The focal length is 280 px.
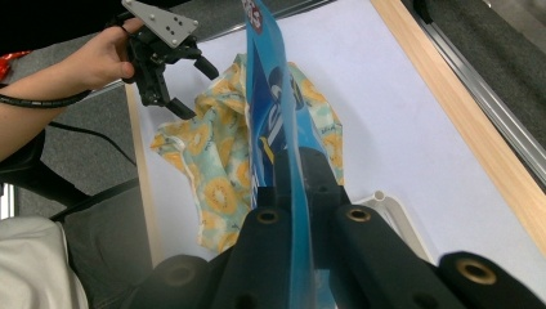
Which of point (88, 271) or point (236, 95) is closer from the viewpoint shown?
point (236, 95)

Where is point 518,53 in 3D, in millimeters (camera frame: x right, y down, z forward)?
(1077, -444, 1213)

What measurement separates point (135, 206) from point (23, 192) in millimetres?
1110

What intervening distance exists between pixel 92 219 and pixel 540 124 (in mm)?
1527

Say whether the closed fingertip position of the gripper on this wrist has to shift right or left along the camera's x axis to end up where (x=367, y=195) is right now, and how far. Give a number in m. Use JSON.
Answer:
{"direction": "right", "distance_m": 0.136}

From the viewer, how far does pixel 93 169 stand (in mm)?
1254

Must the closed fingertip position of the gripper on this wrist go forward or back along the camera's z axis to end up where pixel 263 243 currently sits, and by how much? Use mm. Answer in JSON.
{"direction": "back", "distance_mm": 48}

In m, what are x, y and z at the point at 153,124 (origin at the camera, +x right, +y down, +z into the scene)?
(-0.213, -0.056, 0.504)

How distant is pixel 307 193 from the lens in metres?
0.09

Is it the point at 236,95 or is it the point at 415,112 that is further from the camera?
the point at 415,112

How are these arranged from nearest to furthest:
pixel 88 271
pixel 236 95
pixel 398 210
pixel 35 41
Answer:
pixel 398 210 → pixel 236 95 → pixel 88 271 → pixel 35 41

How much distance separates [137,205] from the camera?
55.6cm

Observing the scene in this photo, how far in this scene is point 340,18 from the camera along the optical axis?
0.55 m

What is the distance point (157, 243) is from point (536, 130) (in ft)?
4.56

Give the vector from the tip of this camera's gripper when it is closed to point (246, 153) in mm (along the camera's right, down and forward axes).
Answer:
(-49, -10, 338)

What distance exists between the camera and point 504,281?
5.4cm

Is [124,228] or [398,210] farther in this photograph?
[124,228]

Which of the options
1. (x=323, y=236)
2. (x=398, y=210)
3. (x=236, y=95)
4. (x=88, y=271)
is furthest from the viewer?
(x=88, y=271)

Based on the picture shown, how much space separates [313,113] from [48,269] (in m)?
0.49

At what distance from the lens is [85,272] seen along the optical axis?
50.0 centimetres

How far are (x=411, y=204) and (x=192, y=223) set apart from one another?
0.33 metres

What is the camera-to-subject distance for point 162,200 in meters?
0.45

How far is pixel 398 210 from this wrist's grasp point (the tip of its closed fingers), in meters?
0.32

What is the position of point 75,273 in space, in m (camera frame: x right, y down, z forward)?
(-0.351, 0.212, 0.495)

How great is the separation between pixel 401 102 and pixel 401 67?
0.07m

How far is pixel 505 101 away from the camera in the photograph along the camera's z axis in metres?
1.14

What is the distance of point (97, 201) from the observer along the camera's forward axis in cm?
67.2
